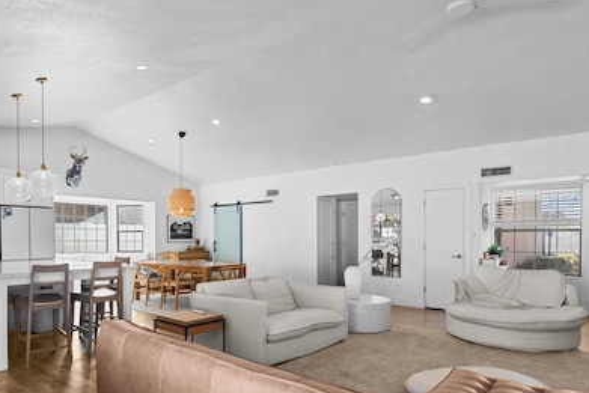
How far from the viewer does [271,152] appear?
28.2 ft

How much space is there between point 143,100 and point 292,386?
6.52m

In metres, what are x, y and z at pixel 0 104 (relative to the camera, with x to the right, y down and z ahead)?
(-3.68, -1.15, 5.33)

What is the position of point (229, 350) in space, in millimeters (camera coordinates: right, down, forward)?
(-608, 1431, 4007)

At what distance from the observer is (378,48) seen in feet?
17.0

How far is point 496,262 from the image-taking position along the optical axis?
7107mm

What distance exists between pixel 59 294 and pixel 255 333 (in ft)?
6.88

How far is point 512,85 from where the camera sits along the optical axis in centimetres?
570

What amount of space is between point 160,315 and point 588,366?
12.8 ft

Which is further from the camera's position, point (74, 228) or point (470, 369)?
point (74, 228)

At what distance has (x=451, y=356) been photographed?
458 centimetres

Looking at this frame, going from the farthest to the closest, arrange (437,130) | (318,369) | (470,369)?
1. (437,130)
2. (318,369)
3. (470,369)

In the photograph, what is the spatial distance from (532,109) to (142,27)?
16.0 feet

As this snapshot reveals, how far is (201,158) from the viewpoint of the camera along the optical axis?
30.5ft

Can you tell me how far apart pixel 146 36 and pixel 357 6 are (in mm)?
1876

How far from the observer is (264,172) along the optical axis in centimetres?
967

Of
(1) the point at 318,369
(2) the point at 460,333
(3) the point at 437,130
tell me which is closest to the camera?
(1) the point at 318,369

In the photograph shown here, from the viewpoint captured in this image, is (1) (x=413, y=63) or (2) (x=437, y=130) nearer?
(1) (x=413, y=63)

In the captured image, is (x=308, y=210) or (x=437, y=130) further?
(x=308, y=210)

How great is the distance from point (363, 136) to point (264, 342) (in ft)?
14.5

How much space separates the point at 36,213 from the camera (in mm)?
6878

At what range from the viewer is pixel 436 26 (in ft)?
15.2

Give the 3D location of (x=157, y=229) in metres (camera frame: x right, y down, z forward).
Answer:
(-3.10, 0.75, 9.77)
